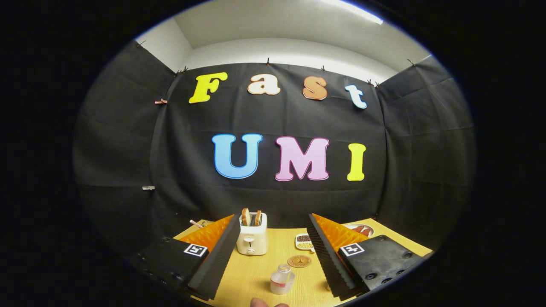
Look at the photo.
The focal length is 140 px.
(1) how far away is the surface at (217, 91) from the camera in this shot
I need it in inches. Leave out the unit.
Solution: 31.9
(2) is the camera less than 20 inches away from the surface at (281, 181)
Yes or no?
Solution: No
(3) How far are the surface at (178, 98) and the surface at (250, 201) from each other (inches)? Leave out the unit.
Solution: 40.0
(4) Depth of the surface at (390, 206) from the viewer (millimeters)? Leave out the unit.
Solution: 815
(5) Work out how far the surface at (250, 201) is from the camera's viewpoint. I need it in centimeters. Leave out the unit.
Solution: 77.8
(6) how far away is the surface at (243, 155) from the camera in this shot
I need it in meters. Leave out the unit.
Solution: 0.795
